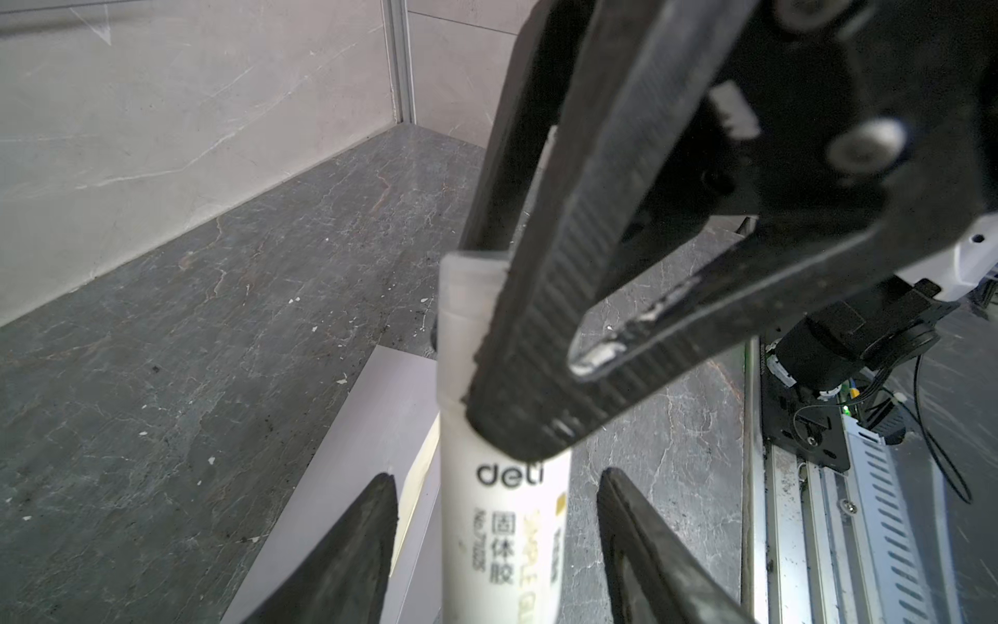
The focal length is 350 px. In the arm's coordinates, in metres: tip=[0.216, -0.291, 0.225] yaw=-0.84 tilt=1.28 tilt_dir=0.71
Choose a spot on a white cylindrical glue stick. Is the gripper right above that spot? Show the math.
White cylindrical glue stick: pixel (521, 518)
Going straight down, the gripper lands at: (481, 615)
Offset right in the picture ≈ 0.003 m
Offset up in the picture ≈ -0.013 m (measured in the arm's xy plane; from this camera angle, the point appears above the landing spot)
Picture right, in the arm's axes = (cos(yaw), sin(yaw)) = (cos(-0.84), sin(-0.84)) = (0.667, -0.745)
Picture up, in the arm's axes = (-sin(yaw), cos(yaw)) = (0.745, 0.667)
Move = offset right × picture right + offset up × picture up = 0.003 × (0.667, -0.745) + (-0.013) × (0.745, 0.667) = (-0.008, -0.011) m
Goal = tip + move = (0.216, -0.291) + (-0.008, -0.011) = (0.208, -0.302) m
Length of the move = √((-0.008)² + (-0.011)²) = 0.014 m
Lined up (within 0.02 m)? 0.014 < 0.02, so yes
